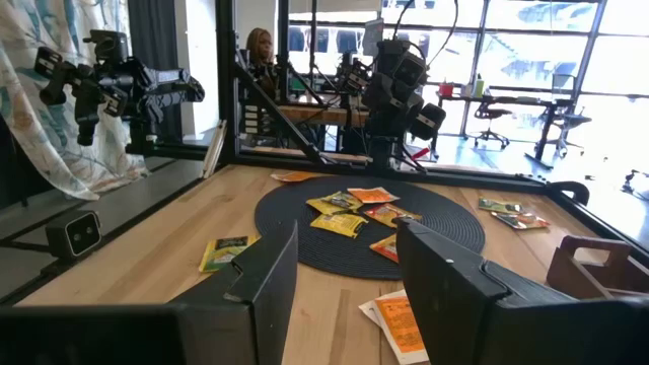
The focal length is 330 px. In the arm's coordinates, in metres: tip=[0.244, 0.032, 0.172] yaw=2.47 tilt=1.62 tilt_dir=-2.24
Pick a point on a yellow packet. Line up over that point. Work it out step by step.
Yellow packet: pixel (341, 223)
Going straight down, the gripper lands: below the picture
Error right in the picture: about 0.021 m
Error up in the picture: about 0.379 m
Picture right, in the arm's axes = (cos(yaw), sin(yaw)) = (cos(2.47), sin(2.47)) = (-0.783, 0.622)
Picture up, in the arm's axes = (-sin(yaw), cos(yaw)) = (-0.622, -0.783)
Move = error right * picture right + error up * picture up = 0.021 * (-0.783, 0.622) + 0.379 * (-0.622, -0.783) = (-0.252, -0.284) m
Goal = tip + move = (0.244, 0.032) + (-0.252, -0.284) = (-0.008, -0.252) m
Length of the move = sqrt((-0.252)^2 + (-0.284)^2) = 0.380 m
Lined up before moving (within 0.02 m)? 0.380 >= 0.02, so no
